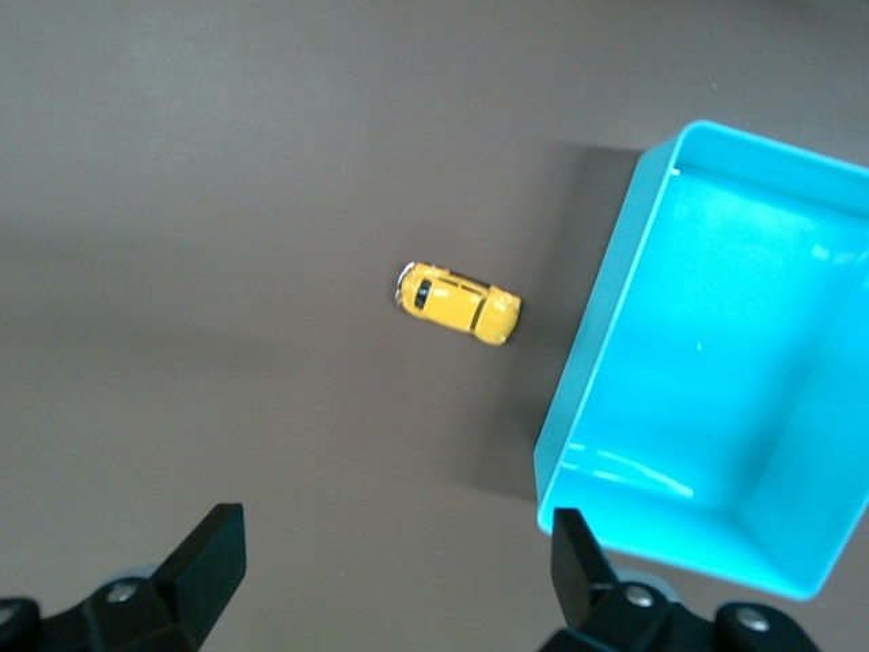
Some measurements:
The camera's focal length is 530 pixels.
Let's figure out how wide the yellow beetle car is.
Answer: 4.6 centimetres
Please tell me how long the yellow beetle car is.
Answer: 10.9 centimetres
